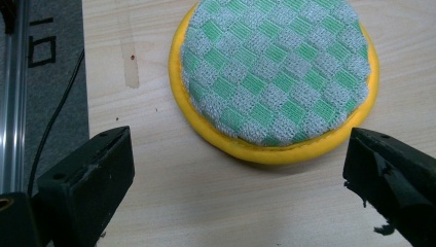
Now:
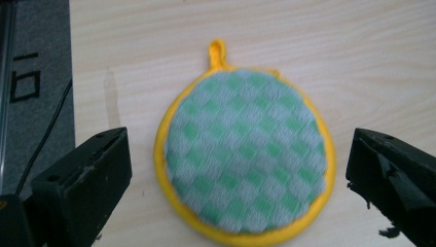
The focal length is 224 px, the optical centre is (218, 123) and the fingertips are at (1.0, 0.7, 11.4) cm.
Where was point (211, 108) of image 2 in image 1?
[234, 7]
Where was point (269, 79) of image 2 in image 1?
out of view
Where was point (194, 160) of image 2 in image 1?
[214, 62]
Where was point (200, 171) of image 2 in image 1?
[220, 73]
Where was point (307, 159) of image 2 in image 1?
[348, 61]
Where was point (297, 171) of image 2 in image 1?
[335, 75]
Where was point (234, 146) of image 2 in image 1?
[261, 48]
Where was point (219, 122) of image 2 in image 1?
[244, 23]
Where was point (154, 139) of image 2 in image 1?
[169, 48]
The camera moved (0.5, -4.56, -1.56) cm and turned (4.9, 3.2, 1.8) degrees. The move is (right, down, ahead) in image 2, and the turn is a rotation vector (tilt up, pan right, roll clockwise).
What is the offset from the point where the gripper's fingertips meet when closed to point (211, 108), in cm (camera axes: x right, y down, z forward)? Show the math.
Match in image 1: (234, 7)
Lens distortion: small
Without the rotation = (234, 7) rotated by (-4.9, -3.2, -1.8) degrees = (218, 30)
Shift in y = 30 - 108 = -78 px
Pixels from centre = 30 - 123 = -93 px
Depth = (focal length · move down - pixels from centre · move ahead) / shift = (224 · (-4.56) - (-93) · (-1.56)) / (-78) = (-1021.44 - 145.08) / (-78) = -1166.52 / (-78) = 15.0 cm
Right of the camera = (x - centre x) · depth / focal length = (211 - 218) · 15.0 / 224 = -0.5 cm
Down from the camera = (y - centre y) · depth / focal length = (108 - 123) · 15.0 / 224 = -1.0 cm
Offset = (right, down, depth) - fingertips = (-0.5, -1.0, 15.0) - (1.0, 0.7, 11.4) = (-1.5, -1.7, 3.6) cm
Between the fingers? no
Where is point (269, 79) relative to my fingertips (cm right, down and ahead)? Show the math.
Match in image 1: out of view, so can't triangulate
Depth ≈ 15.6 cm
Right of the camera = (x - centre x) · depth / focal length = (269 - 218) · 15.6 / 224 = 3.6 cm
Down from the camera = (y - centre y) · depth / focal length = (79 - 123) · 15.6 / 224 = -3.1 cm
Offset = (right, down, depth) - fingertips = (3.6, -3.1, 15.6) - (1.0, 0.7, 11.4) = (2.6, -3.8, 4.2) cm
Between the fingers? no
